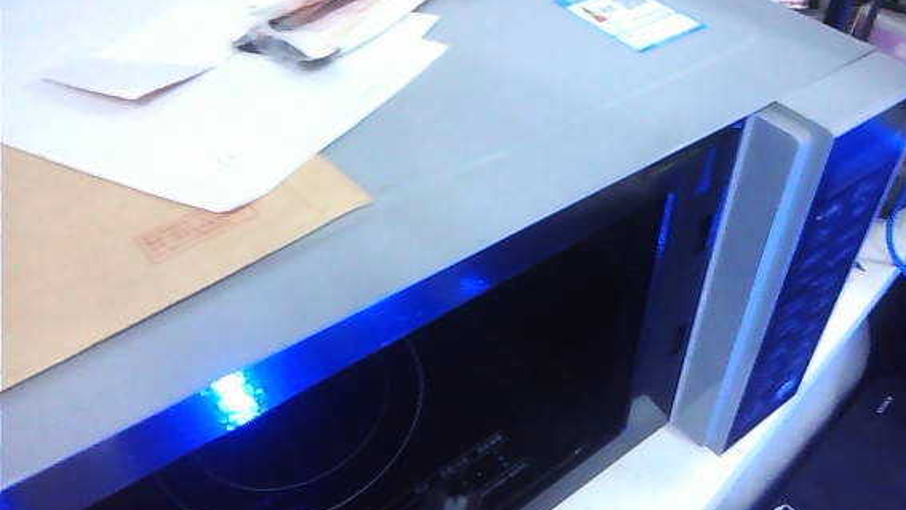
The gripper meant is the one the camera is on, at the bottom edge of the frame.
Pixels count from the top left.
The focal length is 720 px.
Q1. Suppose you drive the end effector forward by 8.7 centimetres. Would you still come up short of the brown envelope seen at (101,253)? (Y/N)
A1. Y

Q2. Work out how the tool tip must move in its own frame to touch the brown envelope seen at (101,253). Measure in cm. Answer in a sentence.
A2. Using the gripper's own axes, the move from the fingertips to the brown envelope seen at (101,253) is 12.0 centimetres to the left, 3.8 centimetres down and 12.1 centimetres forward.

